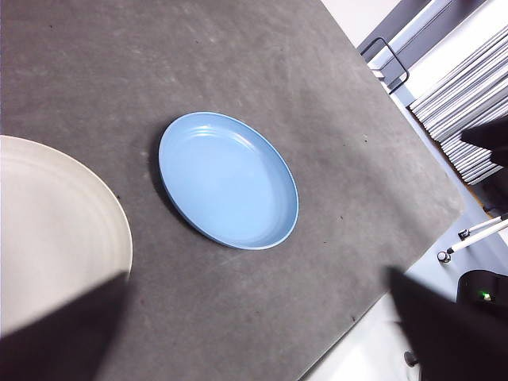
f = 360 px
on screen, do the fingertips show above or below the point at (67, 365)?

Above

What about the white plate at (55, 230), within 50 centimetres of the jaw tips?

Yes

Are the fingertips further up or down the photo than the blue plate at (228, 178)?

Down

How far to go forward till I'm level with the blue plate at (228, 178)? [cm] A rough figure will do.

34

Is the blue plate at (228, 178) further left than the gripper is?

Yes

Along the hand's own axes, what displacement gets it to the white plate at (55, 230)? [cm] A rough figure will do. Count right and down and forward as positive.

-18, 7, 18

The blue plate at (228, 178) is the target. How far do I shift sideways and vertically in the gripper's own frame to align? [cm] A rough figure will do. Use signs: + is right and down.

-4, 8

